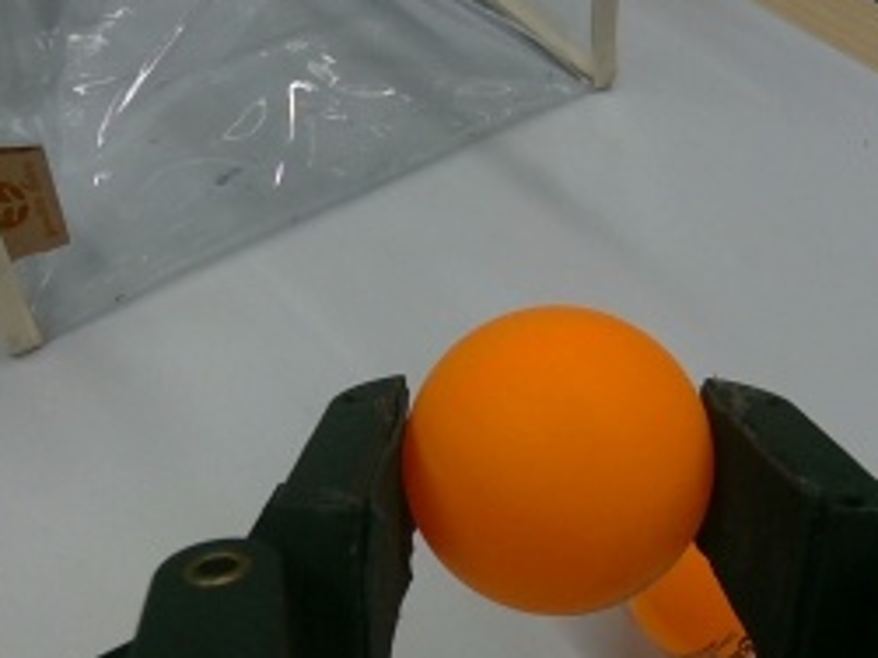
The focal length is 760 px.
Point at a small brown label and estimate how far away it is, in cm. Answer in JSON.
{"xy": [15, 180], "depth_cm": 20.7}
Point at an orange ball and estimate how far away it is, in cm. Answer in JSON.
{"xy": [557, 460], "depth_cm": 6.9}
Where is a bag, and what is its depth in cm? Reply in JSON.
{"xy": [113, 120], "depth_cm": 29.2}
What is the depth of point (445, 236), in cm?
26.6
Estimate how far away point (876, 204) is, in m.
0.288
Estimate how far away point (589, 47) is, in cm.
32.6
